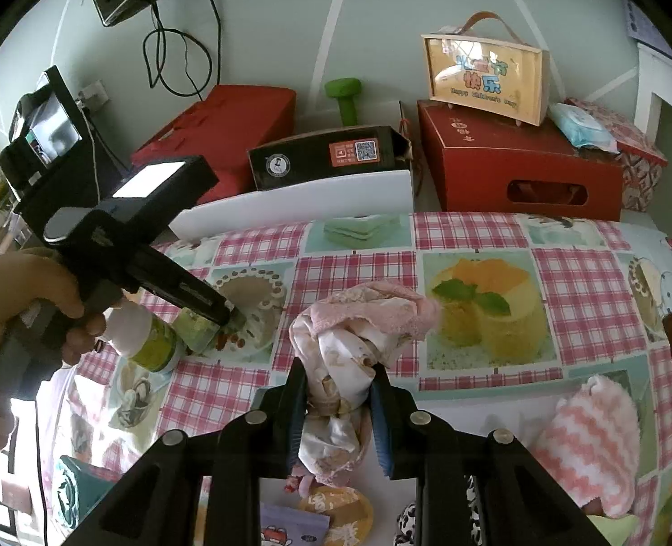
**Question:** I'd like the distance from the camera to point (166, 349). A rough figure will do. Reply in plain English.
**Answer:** Maybe 23 cm.

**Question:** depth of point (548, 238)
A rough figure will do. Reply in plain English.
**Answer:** 23 cm or so.

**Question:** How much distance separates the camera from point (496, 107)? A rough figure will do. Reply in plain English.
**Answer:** 33 cm or so.

